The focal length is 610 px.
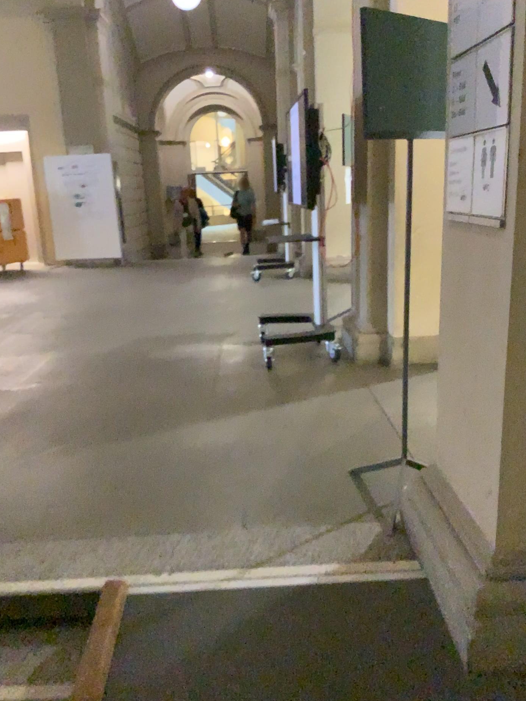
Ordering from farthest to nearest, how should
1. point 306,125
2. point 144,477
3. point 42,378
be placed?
point 42,378
point 306,125
point 144,477

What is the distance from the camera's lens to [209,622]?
1.87 meters

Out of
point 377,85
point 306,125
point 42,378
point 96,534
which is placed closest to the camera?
point 377,85

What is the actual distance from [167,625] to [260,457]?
1.17 meters

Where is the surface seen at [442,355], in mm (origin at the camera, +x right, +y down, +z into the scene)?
(614, 17, 2091)

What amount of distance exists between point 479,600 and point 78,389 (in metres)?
3.04

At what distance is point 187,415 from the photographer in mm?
3564

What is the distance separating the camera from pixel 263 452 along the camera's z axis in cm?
303

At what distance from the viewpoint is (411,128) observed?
2.10 meters

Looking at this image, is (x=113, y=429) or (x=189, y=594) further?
(x=113, y=429)

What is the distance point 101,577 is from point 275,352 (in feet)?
8.94

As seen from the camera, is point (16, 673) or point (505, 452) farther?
point (16, 673)

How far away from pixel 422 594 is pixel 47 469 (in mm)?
1855

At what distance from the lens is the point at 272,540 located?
228 centimetres

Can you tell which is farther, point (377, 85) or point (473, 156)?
point (377, 85)

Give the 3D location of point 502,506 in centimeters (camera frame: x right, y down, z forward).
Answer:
(62, 40, 159)

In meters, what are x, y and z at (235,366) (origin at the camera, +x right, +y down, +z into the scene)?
(-0.20, 0.12, 4.38)

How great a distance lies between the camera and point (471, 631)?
5.55 ft

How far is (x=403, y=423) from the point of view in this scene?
101 inches

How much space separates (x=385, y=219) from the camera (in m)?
4.14

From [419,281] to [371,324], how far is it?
754 mm

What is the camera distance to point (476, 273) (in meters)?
1.66

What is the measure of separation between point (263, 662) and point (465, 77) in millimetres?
1718
